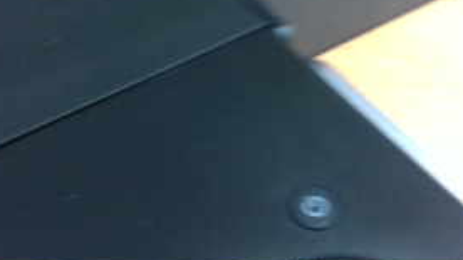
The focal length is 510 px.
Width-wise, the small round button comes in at 1.2 cm.
